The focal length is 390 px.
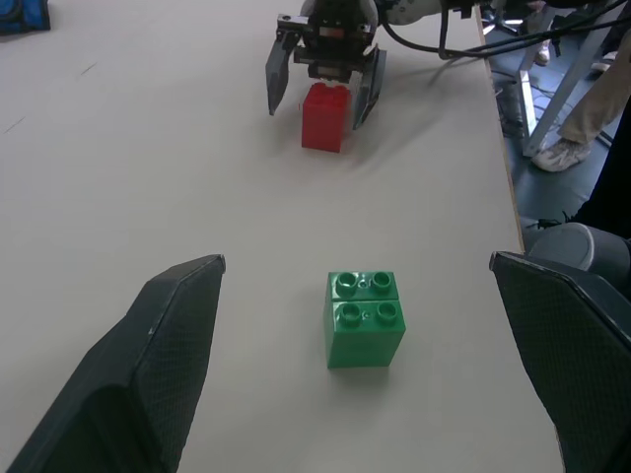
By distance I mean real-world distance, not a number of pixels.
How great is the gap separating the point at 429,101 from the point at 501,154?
0.09m

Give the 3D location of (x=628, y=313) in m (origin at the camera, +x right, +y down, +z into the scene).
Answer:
(0.052, 0.013, 0.064)

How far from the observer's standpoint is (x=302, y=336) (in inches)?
7.55

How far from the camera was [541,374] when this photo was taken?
0.08 meters

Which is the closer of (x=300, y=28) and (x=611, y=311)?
(x=611, y=311)

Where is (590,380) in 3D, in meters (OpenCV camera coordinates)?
(0.047, 0.024, 0.065)

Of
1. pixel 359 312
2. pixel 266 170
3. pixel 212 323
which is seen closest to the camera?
pixel 212 323

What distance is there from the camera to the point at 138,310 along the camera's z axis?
0.07 meters

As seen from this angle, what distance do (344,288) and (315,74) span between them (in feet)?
0.68

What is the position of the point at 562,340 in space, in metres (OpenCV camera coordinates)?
(0.047, 0.019, 0.073)

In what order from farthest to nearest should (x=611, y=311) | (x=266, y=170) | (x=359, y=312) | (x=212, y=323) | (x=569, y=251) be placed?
(x=569, y=251)
(x=266, y=170)
(x=359, y=312)
(x=212, y=323)
(x=611, y=311)

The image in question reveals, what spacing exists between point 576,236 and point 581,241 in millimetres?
13

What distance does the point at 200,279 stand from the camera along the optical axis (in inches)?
3.27

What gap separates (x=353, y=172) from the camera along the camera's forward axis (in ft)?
0.91

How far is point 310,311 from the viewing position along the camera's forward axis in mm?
201

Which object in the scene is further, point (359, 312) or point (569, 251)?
point (569, 251)

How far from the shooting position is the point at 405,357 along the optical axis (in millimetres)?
186

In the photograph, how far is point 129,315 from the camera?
6.7cm

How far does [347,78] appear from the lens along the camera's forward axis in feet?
1.02

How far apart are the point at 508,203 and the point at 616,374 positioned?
0.23m

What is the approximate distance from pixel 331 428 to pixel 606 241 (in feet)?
1.13

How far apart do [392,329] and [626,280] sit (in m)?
0.30

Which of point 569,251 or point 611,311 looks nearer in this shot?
point 611,311
